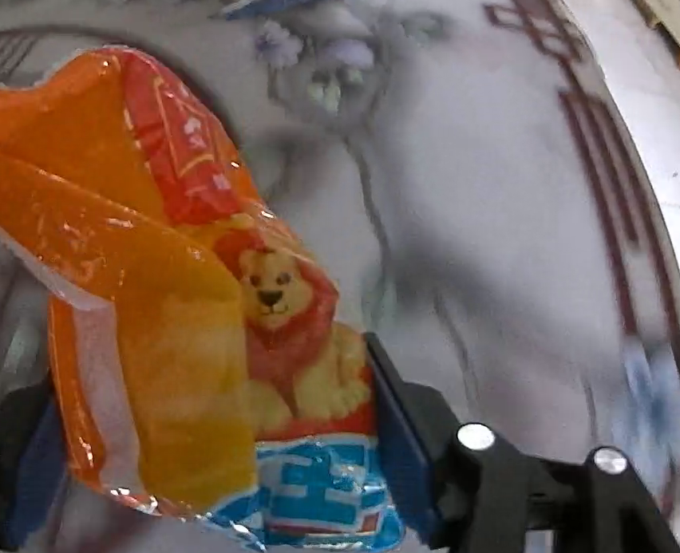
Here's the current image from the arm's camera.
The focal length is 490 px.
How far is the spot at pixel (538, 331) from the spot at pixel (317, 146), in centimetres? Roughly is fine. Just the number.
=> 14
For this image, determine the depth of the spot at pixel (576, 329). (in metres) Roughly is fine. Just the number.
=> 0.21
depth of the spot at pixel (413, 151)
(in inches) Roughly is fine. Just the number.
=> 10
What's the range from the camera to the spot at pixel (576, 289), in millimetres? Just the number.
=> 217
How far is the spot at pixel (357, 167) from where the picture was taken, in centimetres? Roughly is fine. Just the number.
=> 24
